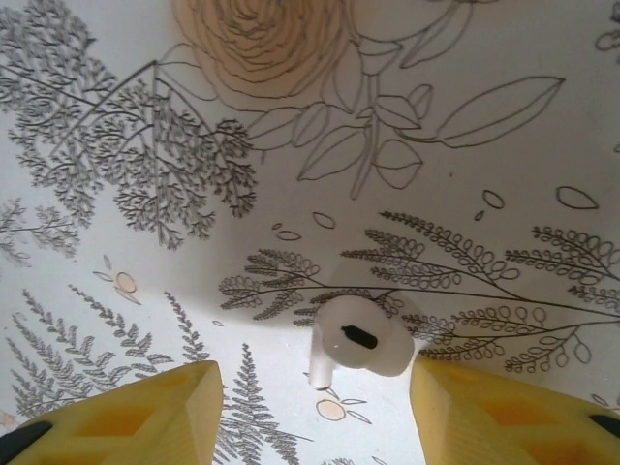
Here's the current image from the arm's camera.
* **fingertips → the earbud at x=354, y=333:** 0.017 m
